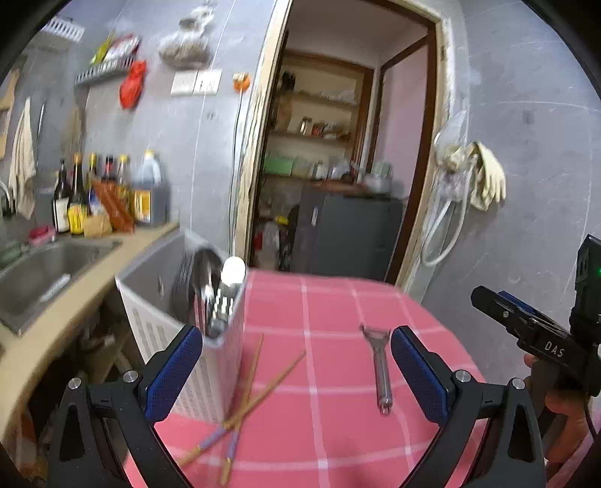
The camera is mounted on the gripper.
**Question:** How far does the white perforated utensil basket located at [210, 380] sit from the pink checked table located at [339, 301], in cm? Number only.
**Answer:** 30.9

**Question:** Judging from the image, how far is the grey cabinet located at [349, 233] from the point at [276, 275], in cm? Number only.
**Answer:** 82.1

**Question:** Next: depth of the grey cabinet located at [349, 233] minus depth of the pink checked table located at [339, 301]. In cm, please. Number only.
**Answer:** 79.5

**Question:** Estimate the distance between the camera and the white perforated utensil basket located at [210, 380]. In cm, please. Number only.
**Answer:** 15.6

**Question:** Now find how far the point at [154, 232] is from the steel peeler located at [378, 360]. In cm, please. Number only.
**Answer:** 68.4

